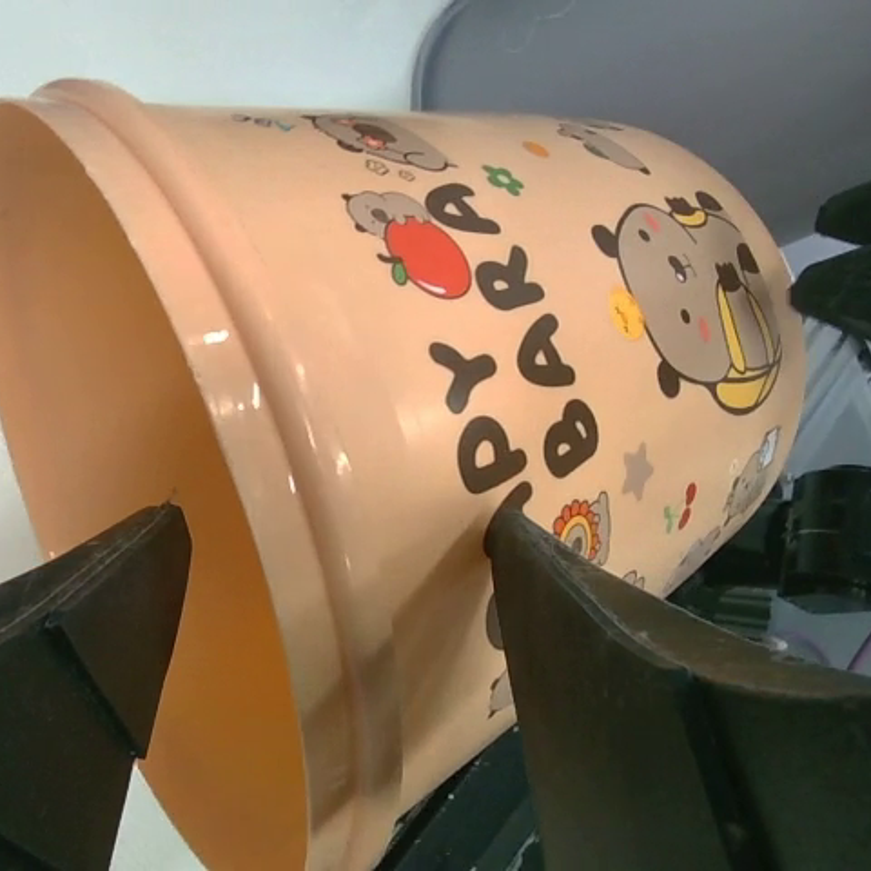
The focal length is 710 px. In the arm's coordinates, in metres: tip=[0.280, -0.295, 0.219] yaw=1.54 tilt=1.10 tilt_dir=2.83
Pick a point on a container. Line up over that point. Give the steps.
Container: pixel (342, 334)
Where the gripper would land: (334, 519)
Error right in the picture: about -0.015 m
Error up in the picture: about 0.030 m
Picture right, in the arm's axes = (cos(yaw), sin(yaw)) = (cos(1.54), sin(1.54)) = (0.031, 1.000)
Picture up, in the arm's axes = (-sin(yaw), cos(yaw)) = (-1.000, 0.031)
Move = error right * picture right + error up * picture up = -0.015 * (0.031, 1.000) + 0.030 * (-1.000, 0.031) = (-0.030, -0.014) m
Goal = tip + move = (0.280, -0.295) + (-0.030, -0.014) = (0.250, -0.309) m
Distance to move = sqrt((-0.030)^2 + (-0.014)^2) = 0.033 m
Already lined up (within 0.02 m)? 0.033 >= 0.02, so no
